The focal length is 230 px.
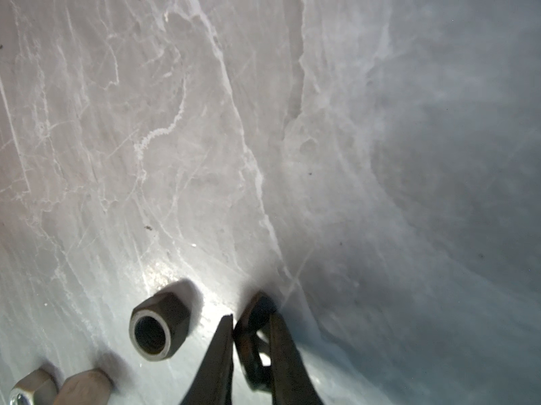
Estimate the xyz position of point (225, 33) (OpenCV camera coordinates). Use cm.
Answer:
(-1.9, -6.6, 9.2)

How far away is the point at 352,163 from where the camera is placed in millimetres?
87

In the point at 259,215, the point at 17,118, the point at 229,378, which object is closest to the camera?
the point at 229,378

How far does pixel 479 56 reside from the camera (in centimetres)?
7.7

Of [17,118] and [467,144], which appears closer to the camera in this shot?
[467,144]

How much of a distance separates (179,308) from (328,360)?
0.223 ft

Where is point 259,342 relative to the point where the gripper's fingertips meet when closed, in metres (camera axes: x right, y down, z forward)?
(0.004, 0.007, 0.002)

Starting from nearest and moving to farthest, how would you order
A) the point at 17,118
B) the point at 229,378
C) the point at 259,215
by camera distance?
the point at 229,378 → the point at 259,215 → the point at 17,118

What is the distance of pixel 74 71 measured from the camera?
0.11 m

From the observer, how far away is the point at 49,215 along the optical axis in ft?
0.40

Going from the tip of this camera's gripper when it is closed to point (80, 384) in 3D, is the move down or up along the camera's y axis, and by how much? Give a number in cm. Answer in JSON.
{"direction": "down", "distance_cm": 4.1}

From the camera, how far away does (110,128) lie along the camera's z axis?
4.26 inches

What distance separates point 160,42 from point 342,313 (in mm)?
135

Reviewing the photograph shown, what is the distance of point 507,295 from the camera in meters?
0.08

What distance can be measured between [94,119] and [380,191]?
0.14 metres

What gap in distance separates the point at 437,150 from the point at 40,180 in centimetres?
19.5

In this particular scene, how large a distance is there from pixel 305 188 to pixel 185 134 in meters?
0.06

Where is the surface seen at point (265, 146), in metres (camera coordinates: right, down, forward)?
(-0.002, -0.022, 0.093)

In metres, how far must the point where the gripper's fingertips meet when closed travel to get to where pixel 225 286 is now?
0.02

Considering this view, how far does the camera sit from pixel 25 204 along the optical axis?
126 mm

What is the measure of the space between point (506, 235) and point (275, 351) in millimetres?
82

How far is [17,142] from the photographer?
4.83 inches

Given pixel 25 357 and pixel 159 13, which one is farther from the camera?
pixel 25 357

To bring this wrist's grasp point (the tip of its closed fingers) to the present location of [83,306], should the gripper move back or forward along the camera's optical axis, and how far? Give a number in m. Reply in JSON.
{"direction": "forward", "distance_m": 0.028}

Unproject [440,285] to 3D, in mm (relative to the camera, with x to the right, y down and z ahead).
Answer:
(59, 27, 86)

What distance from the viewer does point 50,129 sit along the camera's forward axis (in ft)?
0.38
